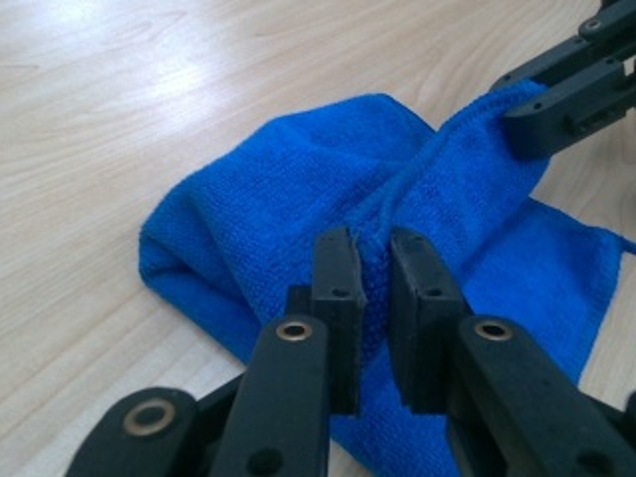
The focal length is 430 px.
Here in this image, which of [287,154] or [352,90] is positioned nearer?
[287,154]

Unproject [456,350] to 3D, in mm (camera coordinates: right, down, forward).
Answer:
(22, 18, 68)

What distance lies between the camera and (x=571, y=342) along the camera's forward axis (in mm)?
168

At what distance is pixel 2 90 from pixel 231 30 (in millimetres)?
133

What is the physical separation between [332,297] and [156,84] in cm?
20.6

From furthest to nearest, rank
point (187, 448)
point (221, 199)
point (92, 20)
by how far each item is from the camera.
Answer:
1. point (92, 20)
2. point (221, 199)
3. point (187, 448)

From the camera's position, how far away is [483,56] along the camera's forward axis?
0.29 m

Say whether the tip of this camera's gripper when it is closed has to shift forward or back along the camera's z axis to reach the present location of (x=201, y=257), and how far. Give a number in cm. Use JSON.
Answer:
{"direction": "forward", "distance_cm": 3.3}

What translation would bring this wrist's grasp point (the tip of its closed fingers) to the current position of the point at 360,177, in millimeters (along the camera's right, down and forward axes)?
(4, -29, 47)

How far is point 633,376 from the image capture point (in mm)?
165

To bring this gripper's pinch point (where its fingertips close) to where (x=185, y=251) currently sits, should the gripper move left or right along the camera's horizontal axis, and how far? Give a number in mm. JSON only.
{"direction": "left", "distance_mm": 57}

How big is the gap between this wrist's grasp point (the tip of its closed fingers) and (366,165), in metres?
0.06

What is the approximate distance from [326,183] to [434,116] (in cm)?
12.7

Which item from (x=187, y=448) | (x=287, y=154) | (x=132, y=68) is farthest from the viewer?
(x=132, y=68)

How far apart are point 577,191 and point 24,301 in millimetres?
257

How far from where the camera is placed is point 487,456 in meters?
0.06

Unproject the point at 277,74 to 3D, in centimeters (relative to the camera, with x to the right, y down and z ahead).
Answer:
(-2.4, -9.7, 25.4)

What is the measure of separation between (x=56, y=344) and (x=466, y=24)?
0.33 meters

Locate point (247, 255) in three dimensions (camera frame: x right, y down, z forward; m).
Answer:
(-0.020, 0.005, 0.121)

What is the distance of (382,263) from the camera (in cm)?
9.7

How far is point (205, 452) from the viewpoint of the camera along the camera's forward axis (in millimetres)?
59

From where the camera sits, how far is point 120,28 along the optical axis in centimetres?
26.2

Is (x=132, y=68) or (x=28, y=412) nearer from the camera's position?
(x=28, y=412)

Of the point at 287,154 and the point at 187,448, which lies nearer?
the point at 187,448

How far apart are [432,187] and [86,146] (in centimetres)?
16.3

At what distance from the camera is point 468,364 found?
0.06m

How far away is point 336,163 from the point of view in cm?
16.1
